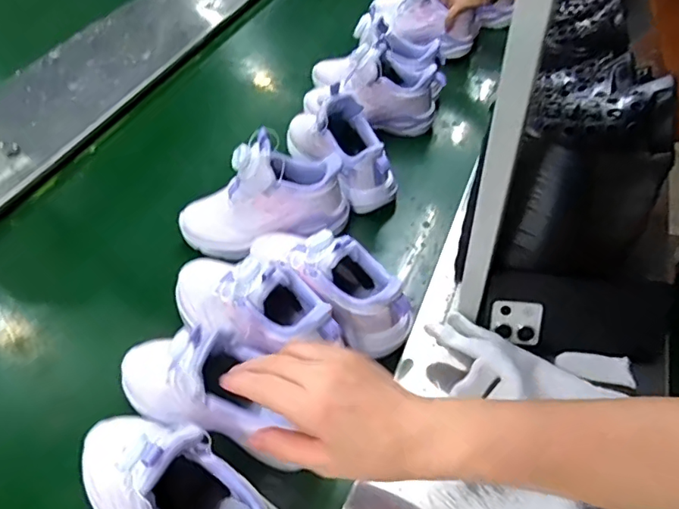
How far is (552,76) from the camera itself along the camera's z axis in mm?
746

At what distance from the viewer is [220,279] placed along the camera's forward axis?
0.558 meters

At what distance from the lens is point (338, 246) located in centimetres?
49.7

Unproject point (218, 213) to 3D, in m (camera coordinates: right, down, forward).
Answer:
(-0.146, -0.050, 0.640)

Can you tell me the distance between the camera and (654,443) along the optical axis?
1.008 ft

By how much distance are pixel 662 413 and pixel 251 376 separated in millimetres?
256

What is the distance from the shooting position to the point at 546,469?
0.315m

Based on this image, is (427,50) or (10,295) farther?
(427,50)

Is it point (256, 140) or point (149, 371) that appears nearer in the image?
point (149, 371)

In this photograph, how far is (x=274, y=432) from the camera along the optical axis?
0.351m

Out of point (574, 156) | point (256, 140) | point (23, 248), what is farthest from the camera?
point (23, 248)

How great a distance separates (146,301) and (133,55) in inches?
20.15

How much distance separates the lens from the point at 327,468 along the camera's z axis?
32.7 cm

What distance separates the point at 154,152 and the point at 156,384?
420mm

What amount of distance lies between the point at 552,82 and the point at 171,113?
0.568m

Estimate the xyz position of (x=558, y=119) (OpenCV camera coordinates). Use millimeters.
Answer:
(184, -114, 445)

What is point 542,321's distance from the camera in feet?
1.645

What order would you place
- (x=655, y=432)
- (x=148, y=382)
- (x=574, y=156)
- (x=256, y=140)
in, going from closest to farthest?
1. (x=655, y=432)
2. (x=574, y=156)
3. (x=148, y=382)
4. (x=256, y=140)

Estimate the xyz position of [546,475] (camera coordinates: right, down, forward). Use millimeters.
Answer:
(123, 132, 316)

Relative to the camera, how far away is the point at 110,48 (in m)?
0.949

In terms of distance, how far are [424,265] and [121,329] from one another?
366mm

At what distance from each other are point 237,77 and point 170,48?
0.200 metres

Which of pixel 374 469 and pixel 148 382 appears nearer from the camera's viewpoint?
pixel 374 469
